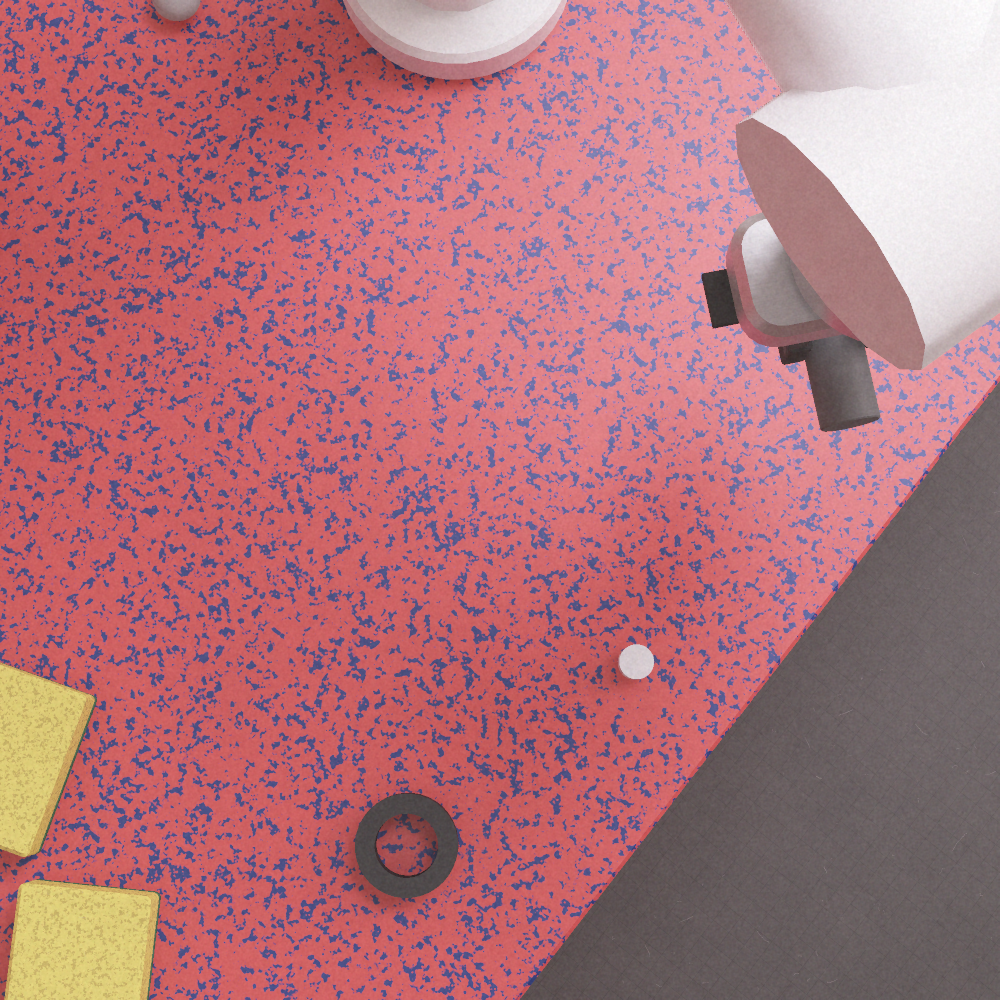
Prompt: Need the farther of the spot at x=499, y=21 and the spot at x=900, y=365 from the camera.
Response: The spot at x=499, y=21

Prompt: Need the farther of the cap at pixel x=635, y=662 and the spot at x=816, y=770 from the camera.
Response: The spot at x=816, y=770

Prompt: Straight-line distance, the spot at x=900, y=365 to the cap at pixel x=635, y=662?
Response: 43.6 cm

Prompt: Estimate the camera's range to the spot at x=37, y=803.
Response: 106.7 cm

